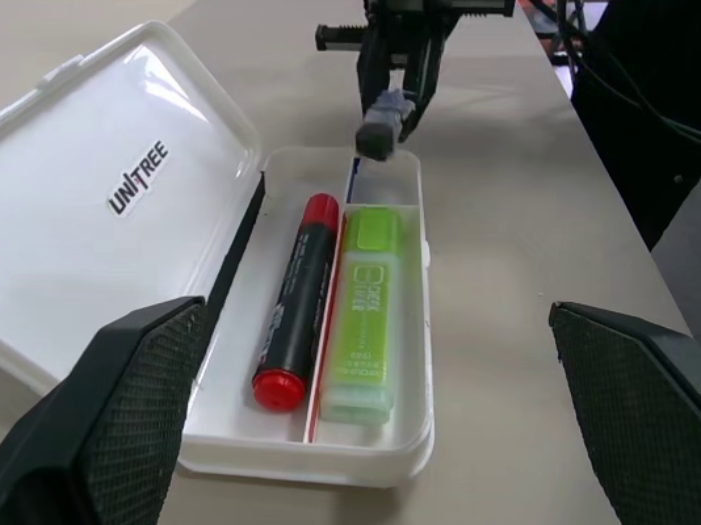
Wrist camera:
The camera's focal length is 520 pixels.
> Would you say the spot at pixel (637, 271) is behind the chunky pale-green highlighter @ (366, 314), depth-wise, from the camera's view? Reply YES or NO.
YES
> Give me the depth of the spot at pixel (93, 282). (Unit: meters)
Somewhere near 0.156 meters.
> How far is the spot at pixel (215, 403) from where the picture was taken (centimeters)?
It's about 16.5 centimeters away.
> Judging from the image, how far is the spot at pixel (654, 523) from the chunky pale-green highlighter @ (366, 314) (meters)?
About 0.119 meters, straight-line.
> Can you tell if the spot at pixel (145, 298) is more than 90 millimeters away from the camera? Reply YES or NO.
YES
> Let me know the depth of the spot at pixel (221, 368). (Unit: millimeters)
177 millimeters from the camera.
